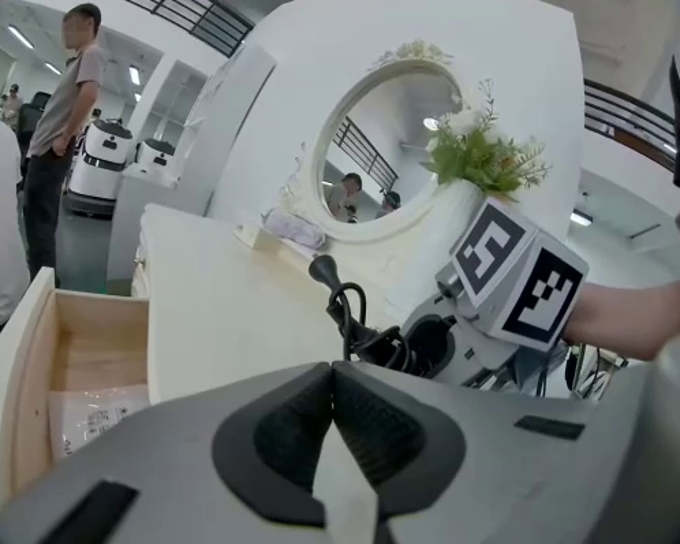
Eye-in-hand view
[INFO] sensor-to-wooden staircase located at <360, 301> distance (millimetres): Not visible.
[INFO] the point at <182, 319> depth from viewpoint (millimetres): 218
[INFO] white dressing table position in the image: <213, 306>
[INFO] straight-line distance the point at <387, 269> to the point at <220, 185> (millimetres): 1288
